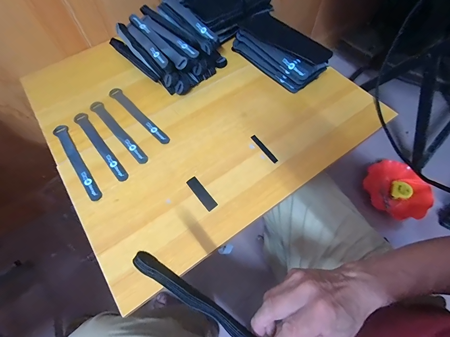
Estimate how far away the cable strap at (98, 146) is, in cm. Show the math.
Opposite edges: (77, 114), (126, 180)
Real size ~ 16.0 cm
Apparent size = sqrt((126 - 77)**2 + (180 - 114)**2) = 82 px
Focal length ~ 250 px
Distance = focal length * real size / apparent size = 250 * 16.0 / 82 = 48.8 cm
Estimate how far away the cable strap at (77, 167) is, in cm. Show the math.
Opposite edges: (58, 126), (99, 199)
Real size ~ 15.8 cm
Apparent size = sqrt((99 - 58)**2 + (199 - 126)**2) = 84 px
Distance = focal length * real size / apparent size = 250 * 15.8 / 84 = 47.0 cm
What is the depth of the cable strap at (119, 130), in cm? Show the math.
Opposite edges: (93, 102), (146, 162)
Real size ~ 16.0 cm
Apparent size = sqrt((146 - 93)**2 + (162 - 102)**2) = 80 px
Distance = focal length * real size / apparent size = 250 * 16.0 / 80 = 50.0 cm
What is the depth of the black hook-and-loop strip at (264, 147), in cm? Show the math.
Opposite edges: (251, 135), (277, 162)
Real size ~ 6.9 cm
Apparent size = sqrt((277 - 251)**2 + (162 - 135)**2) = 37 px
Distance = focal length * real size / apparent size = 250 * 6.9 / 37 = 46.6 cm
